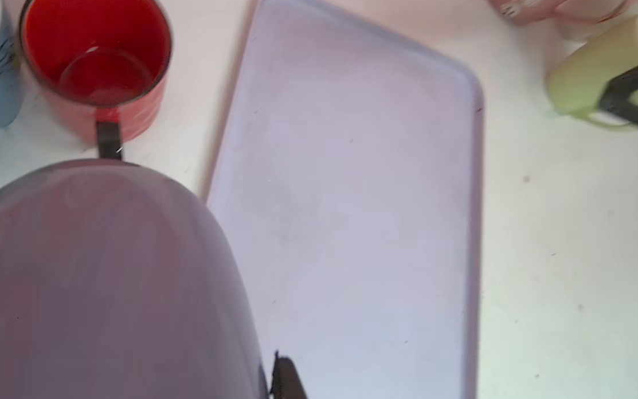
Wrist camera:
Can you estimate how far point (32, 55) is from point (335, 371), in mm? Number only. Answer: 306
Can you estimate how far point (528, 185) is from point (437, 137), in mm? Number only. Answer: 126
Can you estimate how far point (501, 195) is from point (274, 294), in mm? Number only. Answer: 277
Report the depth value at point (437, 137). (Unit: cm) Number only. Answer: 42.6
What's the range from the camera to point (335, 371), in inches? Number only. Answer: 13.1
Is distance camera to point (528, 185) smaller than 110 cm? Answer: yes
